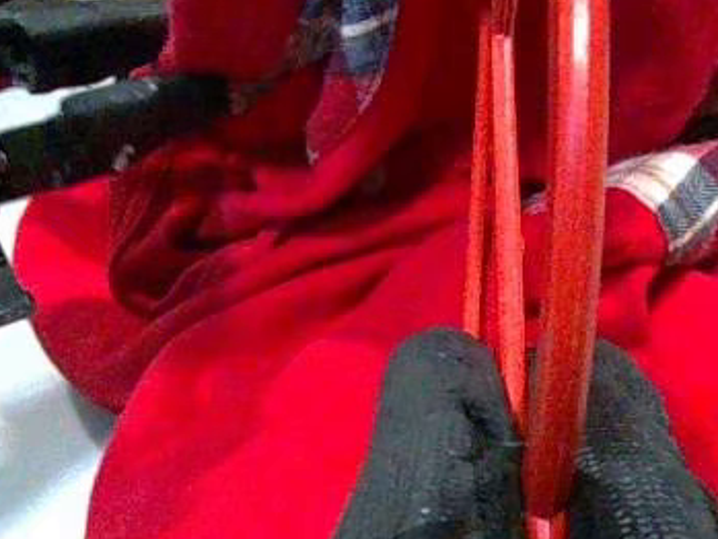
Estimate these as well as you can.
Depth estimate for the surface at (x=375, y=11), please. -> 20.4 cm
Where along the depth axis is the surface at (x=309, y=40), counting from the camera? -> 23.1 cm
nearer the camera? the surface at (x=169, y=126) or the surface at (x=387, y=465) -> the surface at (x=387, y=465)
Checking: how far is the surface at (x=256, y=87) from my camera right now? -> 24.9 cm
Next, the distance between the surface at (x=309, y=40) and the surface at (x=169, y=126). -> 5.3 cm
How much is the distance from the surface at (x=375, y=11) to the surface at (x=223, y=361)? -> 10.5 cm
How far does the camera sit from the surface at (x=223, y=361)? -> 24.3 cm
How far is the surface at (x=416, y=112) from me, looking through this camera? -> 22.1 cm
